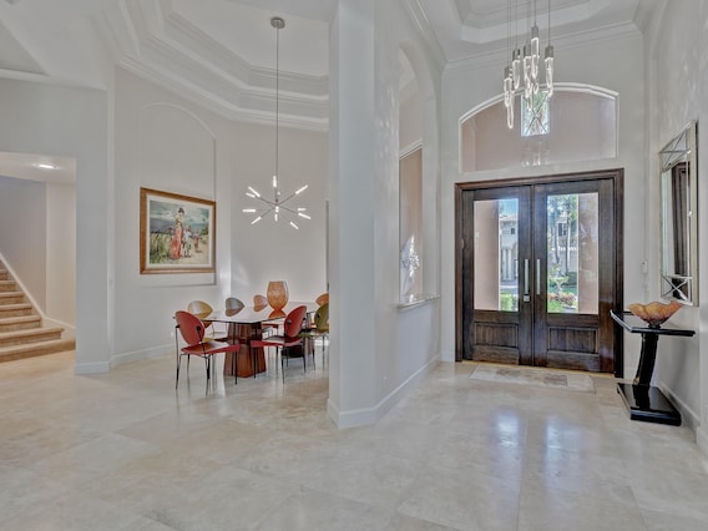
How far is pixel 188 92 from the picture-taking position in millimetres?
6364

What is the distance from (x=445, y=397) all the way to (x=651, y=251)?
2868 millimetres

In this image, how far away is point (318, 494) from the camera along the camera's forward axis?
8.00ft

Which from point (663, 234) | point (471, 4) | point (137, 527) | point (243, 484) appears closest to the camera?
point (137, 527)

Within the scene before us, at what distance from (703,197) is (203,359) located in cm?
576

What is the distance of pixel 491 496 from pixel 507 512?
156 mm

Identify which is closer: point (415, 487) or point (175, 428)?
point (415, 487)

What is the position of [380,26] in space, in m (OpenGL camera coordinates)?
(0.24, 2.15, -3.71)

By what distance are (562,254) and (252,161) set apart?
5263mm

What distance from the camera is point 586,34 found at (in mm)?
4991

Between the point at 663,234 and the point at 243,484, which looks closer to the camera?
the point at 243,484

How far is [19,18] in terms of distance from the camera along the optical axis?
12.4 ft

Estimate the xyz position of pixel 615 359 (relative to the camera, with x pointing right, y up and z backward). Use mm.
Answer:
(3158, -1137, -4932)

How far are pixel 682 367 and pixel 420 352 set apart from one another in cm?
246

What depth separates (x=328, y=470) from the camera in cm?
272

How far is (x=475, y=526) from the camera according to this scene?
2.14 metres

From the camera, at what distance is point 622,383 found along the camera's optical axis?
4.31m

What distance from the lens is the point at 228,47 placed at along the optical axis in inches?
237

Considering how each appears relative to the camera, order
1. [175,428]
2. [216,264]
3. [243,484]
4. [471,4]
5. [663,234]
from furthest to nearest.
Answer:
1. [216,264]
2. [471,4]
3. [663,234]
4. [175,428]
5. [243,484]

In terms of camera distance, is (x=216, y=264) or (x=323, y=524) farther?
(x=216, y=264)

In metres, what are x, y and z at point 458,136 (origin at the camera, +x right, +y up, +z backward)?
(1.43, 1.77, -5.63)

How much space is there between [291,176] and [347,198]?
4.46 m

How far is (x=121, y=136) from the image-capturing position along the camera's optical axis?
18.3 feet
